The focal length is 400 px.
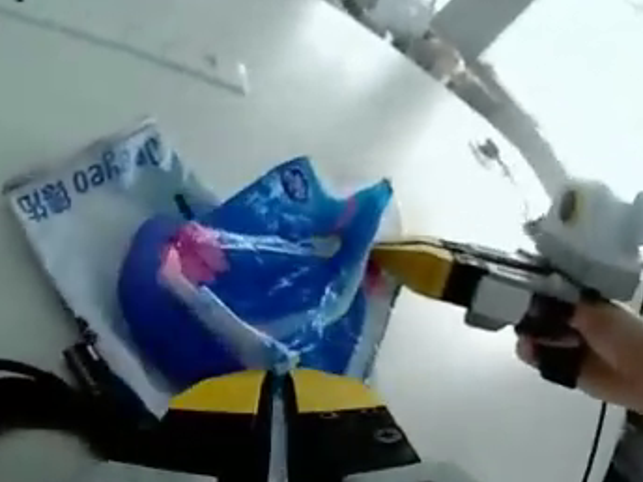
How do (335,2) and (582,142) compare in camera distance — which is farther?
(335,2)

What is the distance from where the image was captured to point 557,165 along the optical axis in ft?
6.21

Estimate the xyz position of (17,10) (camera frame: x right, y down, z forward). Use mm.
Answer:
(-240, -183, 207)

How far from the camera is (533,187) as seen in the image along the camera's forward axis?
130.7 centimetres

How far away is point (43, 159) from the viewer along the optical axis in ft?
0.58

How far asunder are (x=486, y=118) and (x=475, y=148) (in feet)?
4.87

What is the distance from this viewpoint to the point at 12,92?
17.7 centimetres

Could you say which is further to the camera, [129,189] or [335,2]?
[335,2]

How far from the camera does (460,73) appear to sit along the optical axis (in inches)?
74.50

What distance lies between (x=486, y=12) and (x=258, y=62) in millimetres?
2616

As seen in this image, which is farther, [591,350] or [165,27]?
[165,27]

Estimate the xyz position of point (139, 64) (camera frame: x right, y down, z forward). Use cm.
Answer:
(-14.6, -14.3, 27.4)

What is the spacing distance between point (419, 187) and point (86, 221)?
414mm

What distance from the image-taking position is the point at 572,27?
1.83 m

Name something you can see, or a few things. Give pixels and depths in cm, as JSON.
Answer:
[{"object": "blue tissue pack", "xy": [257, 275], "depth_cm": 15.9}]

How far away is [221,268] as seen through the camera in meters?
0.15

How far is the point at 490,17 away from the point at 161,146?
2.81m

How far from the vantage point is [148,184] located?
0.21 m
